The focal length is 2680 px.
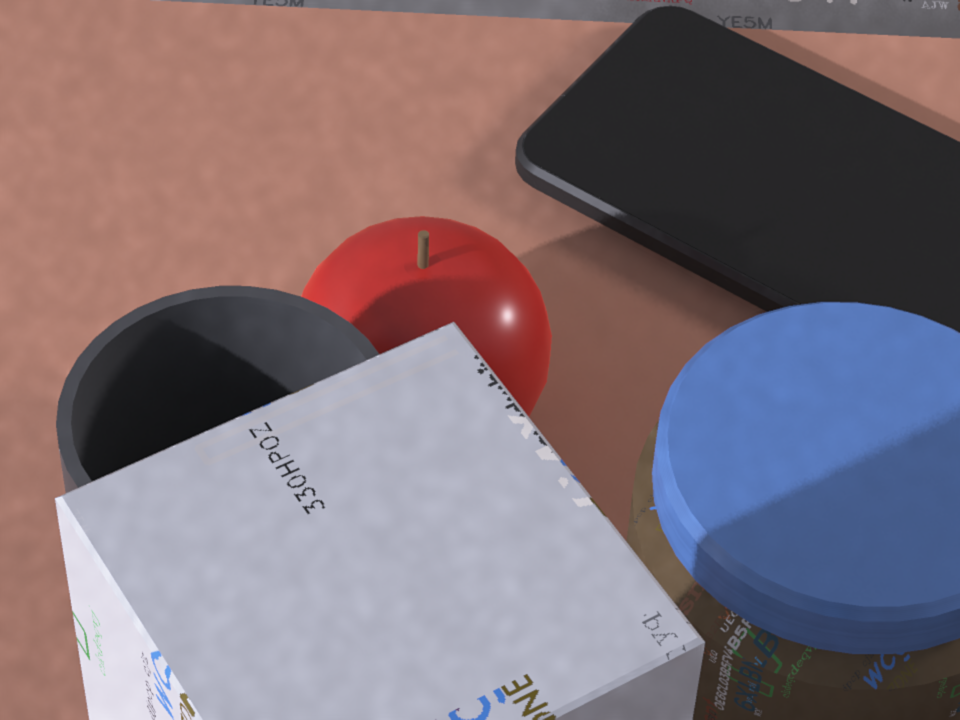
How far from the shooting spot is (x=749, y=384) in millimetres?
534

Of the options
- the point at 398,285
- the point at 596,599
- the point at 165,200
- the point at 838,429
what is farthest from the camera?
the point at 165,200

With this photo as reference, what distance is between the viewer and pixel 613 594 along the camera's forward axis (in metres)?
0.385

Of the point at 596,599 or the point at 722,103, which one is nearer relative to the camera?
the point at 596,599

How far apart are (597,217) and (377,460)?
29.8cm

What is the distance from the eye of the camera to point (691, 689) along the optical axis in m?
0.389

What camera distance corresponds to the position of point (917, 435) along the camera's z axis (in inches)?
20.76

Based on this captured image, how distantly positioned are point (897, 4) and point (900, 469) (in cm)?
153.7

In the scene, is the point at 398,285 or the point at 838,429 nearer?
the point at 838,429

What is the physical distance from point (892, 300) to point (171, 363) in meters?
0.195

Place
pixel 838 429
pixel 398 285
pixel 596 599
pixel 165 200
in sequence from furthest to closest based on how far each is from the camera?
pixel 165 200
pixel 398 285
pixel 838 429
pixel 596 599

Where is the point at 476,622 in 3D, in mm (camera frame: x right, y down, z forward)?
(-1, 37, 381)

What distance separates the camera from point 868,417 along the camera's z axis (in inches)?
20.86

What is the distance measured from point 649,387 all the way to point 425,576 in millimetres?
277

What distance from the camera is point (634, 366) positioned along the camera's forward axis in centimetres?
66.2

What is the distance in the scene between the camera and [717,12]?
200.2 cm

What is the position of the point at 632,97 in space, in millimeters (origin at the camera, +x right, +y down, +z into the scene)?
(40, -70, 711)

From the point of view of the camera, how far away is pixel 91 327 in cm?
66.5

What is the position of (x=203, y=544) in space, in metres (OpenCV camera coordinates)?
(-0.040, 0.027, 0.388)

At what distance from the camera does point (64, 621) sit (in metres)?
0.609

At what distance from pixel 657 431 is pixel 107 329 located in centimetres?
11.5

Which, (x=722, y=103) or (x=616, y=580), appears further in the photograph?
(x=722, y=103)
